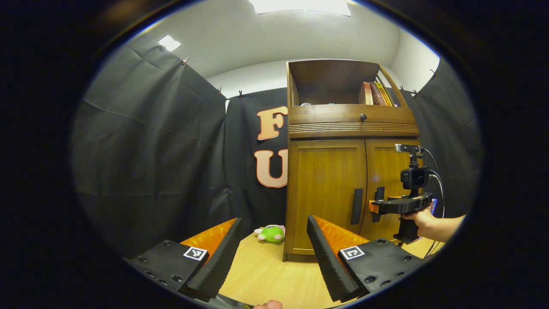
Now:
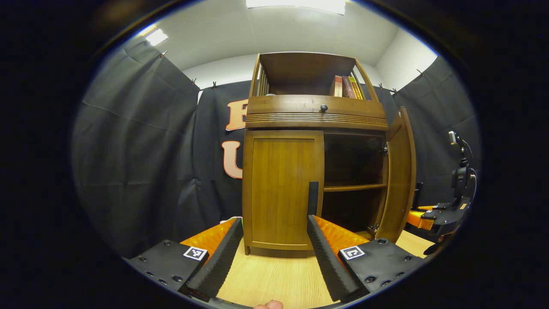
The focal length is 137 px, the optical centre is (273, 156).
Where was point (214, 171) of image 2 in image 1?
[246, 180]
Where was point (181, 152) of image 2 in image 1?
[213, 162]
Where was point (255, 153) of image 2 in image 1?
[300, 163]
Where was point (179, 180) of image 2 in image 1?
[211, 189]
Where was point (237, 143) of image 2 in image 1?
[271, 152]
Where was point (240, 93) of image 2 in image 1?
[268, 102]
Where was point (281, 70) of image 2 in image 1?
[309, 78]
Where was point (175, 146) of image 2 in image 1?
[207, 156]
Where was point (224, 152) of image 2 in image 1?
[257, 161]
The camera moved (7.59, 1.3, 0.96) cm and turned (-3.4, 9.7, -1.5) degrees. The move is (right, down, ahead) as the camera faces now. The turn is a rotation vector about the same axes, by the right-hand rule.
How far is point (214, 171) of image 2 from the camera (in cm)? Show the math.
Match in image 1: (246, 180)
Lens distortion: small
With the camera's turn undone = (246, 180) rotated by (3.4, -9.7, 1.5) degrees = (221, 172)
Disparity in x = 221 - 214 = 7 px, too small to triangulate
Depth ~ 101.6 cm
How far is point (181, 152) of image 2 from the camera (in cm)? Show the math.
Match in image 1: (213, 162)
Lens distortion: too large to triangulate
Depth ~ 81.3 cm
